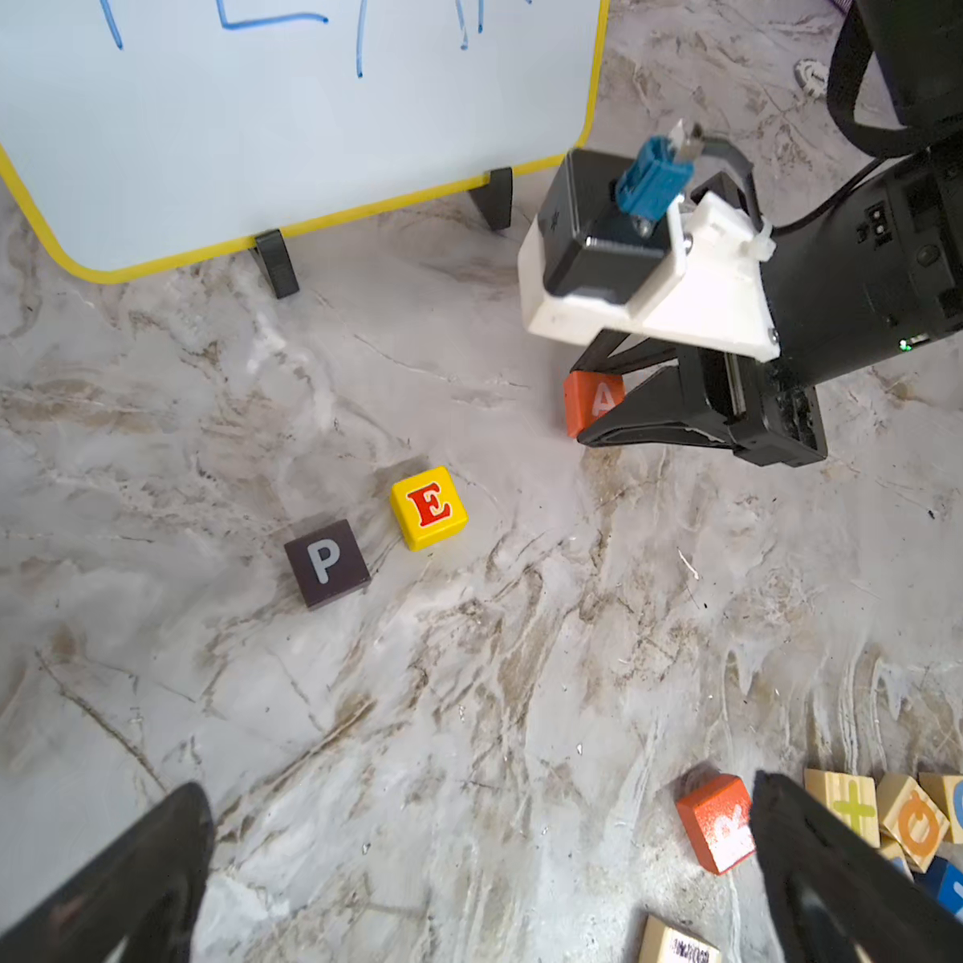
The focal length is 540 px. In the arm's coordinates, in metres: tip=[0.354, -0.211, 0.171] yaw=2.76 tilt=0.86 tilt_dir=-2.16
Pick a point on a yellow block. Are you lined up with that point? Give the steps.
Yellow block: at (958, 794)
Going straight down, the gripper lands at: (408, 755)
Error right in the image ≈ 0.283 m
Error up in the image ≈ -0.021 m
Image right, in the arm's axes = (cos(yaw), sin(yaw)) = (cos(2.76), sin(2.76)) = (-0.928, 0.372)
Image up, in the arm's axes = (-sin(yaw), cos(yaw)) = (-0.372, -0.928)
Move = error right · image right + error up · image up = 0.283 · (-0.928, 0.372) + (-0.021) · (-0.372, -0.928) = (-0.255, 0.125) m
Target = tip + move = (0.354, -0.211) + (-0.255, 0.125) = (0.099, -0.086) m
Length of the move = √((-0.255)² + 0.125²) = 0.284 m
Lined up (within 0.02 m)? 0.284 ≥ 0.02, so no
